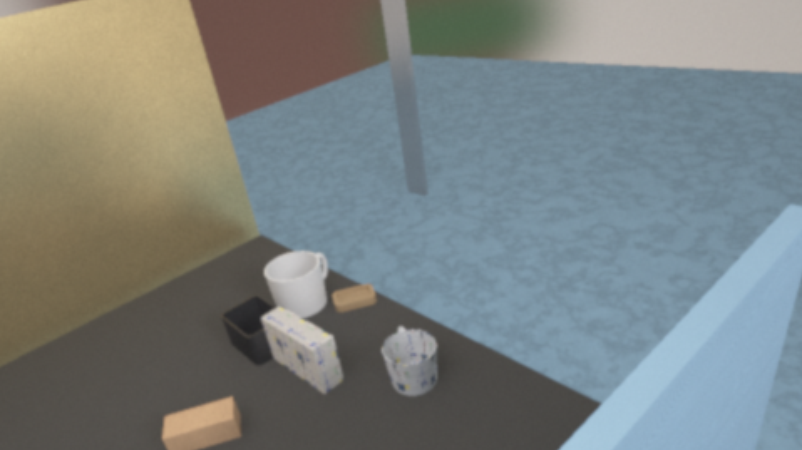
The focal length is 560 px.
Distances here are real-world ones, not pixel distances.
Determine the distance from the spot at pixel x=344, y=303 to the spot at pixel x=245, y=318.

6.8 inches

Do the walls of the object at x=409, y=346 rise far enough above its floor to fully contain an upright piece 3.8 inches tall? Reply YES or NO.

NO

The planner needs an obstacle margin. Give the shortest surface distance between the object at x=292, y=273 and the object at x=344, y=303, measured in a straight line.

0.5 inches

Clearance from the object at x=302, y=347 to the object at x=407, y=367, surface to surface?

2.7 inches

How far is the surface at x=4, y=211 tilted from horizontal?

90°

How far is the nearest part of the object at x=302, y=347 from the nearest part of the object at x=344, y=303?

4.3 inches

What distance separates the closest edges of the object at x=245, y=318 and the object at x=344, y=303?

3.9 inches

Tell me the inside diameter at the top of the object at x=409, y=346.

2.9 inches

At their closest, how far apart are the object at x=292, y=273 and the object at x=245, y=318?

1.0 inches

